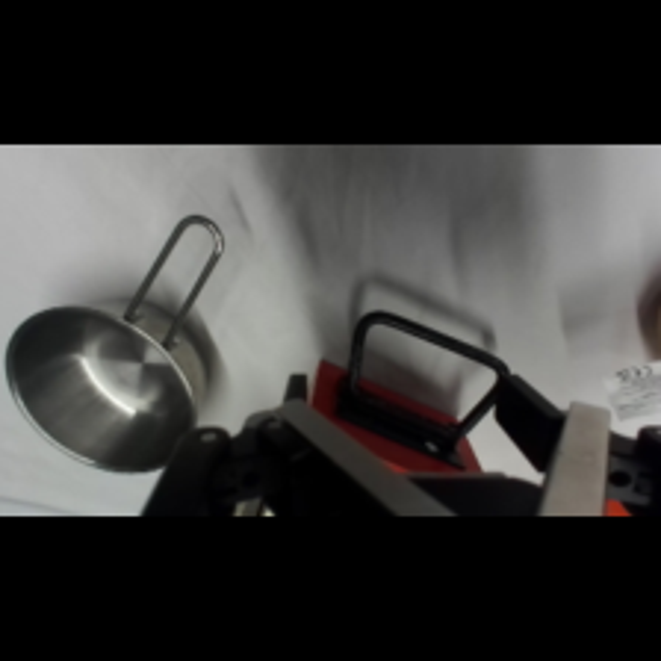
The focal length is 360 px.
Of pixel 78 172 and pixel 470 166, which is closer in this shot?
pixel 470 166

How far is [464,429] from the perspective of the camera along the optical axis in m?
0.23

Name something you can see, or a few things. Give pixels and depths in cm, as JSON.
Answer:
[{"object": "black loop handle", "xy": [429, 370], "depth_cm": 26.4}, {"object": "long handle", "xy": [178, 275], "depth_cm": 25.4}]

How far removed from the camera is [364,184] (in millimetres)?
220

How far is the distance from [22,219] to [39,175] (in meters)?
0.04

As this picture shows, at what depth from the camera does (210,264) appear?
0.656 feet

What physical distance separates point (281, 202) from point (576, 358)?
228 mm

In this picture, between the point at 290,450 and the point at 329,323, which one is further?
the point at 329,323

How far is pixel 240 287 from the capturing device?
0.25 m

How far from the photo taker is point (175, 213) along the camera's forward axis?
23.8 centimetres

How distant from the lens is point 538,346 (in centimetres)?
24.8

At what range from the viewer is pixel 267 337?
26.7cm

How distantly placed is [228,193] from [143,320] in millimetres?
100

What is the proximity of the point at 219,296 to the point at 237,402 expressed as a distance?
9.1 centimetres

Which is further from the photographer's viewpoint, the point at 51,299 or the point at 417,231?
the point at 51,299

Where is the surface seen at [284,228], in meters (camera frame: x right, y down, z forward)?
(-0.031, -0.070, 0.234)

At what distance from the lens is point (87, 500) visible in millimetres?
358

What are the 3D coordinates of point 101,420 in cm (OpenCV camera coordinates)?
(-18.6, 7.0, 28.9)
